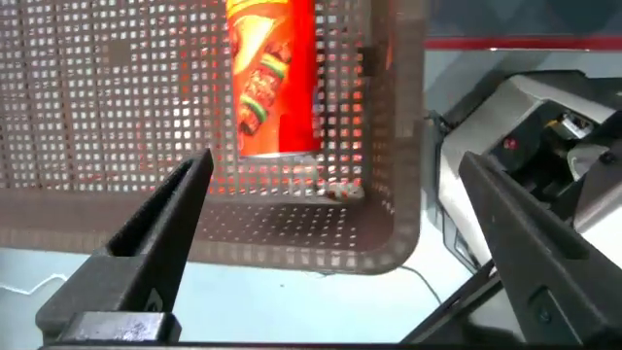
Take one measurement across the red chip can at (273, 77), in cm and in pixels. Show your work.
Actual size ≈ 6.2 cm
Opposite edges: (232, 79), (316, 75)
Size in the image = √((316 - 232)² + (79 - 75)²) = 84 px
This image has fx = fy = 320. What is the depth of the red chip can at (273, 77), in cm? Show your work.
Distance from the camera = focal length · actual size / size in the image = 320 · 6.2 / 84 = 23.6 cm
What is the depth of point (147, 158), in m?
0.32
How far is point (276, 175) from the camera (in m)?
0.30
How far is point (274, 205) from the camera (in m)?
0.29
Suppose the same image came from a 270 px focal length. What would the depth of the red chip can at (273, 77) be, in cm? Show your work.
Distance from the camera = focal length · actual size / size in the image = 270 · 6.2 / 84 = 19.9 cm
